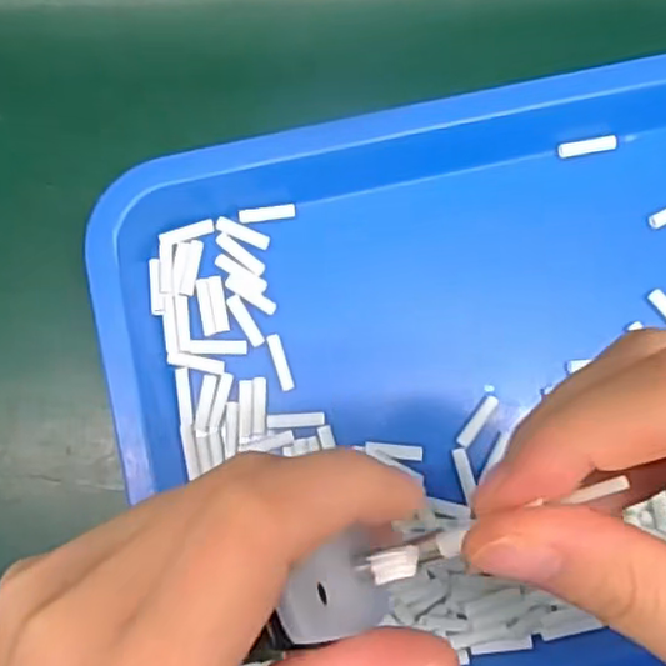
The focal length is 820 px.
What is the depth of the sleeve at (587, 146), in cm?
33.6
